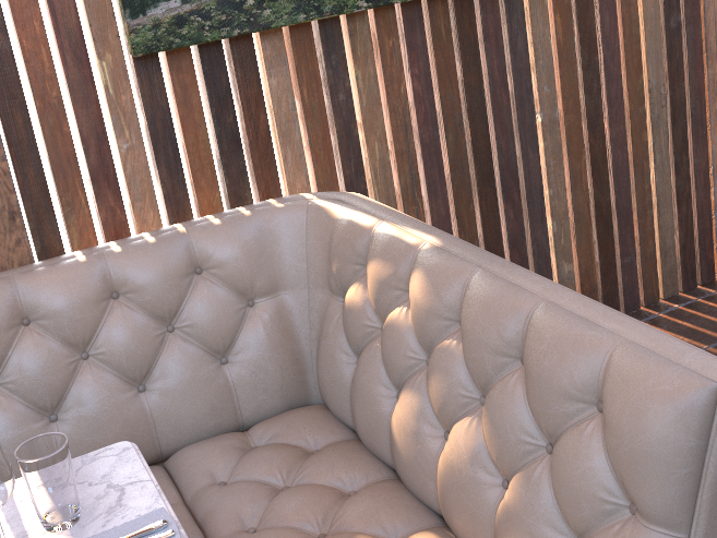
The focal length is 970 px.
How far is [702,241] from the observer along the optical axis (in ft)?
12.5

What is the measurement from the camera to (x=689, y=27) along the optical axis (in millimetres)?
3517

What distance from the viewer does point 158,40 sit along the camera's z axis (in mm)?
2660

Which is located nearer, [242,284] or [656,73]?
[242,284]

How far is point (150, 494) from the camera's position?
1831mm

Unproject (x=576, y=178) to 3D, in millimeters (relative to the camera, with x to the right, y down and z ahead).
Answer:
(790, -328, 3476)

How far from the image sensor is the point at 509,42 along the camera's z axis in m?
3.21

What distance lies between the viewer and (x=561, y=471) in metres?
1.77

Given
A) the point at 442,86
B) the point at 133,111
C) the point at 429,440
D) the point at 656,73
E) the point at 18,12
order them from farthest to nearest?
the point at 656,73 > the point at 442,86 > the point at 133,111 > the point at 18,12 > the point at 429,440

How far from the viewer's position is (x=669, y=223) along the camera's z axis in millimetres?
3719

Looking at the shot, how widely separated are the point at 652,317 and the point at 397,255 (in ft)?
5.53

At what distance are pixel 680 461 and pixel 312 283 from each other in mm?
1443

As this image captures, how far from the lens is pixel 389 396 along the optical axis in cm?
244

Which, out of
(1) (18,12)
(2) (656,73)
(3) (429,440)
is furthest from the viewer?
(2) (656,73)

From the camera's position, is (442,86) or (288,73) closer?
(288,73)

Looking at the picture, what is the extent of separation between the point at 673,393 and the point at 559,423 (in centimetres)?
30

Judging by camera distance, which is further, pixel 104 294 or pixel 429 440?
pixel 104 294

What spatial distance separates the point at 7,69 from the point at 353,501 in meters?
1.46

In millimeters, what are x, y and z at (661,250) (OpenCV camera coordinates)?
(1175, -73, 3737)

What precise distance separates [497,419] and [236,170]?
1.32 m

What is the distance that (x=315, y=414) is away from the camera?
2.76 m

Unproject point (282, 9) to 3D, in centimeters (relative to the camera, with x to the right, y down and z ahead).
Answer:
(-22, -76, 278)

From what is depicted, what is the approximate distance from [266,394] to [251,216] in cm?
51
